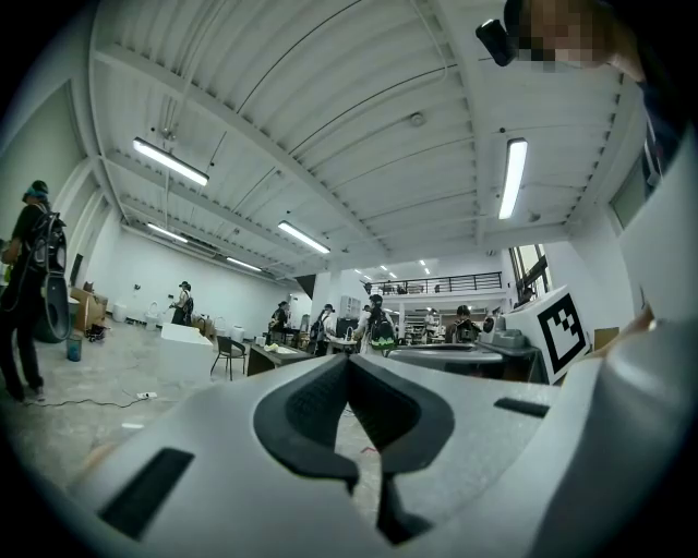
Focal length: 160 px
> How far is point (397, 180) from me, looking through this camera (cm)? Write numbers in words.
one hundred eighty-eight centimetres
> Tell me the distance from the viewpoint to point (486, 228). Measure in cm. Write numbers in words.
two hundred forty-six centimetres
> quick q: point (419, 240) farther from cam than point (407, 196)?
yes
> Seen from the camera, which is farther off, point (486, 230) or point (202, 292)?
point (202, 292)
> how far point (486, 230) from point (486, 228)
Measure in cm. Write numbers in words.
nine centimetres
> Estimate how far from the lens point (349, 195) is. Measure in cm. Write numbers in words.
two hundred twenty-five centimetres
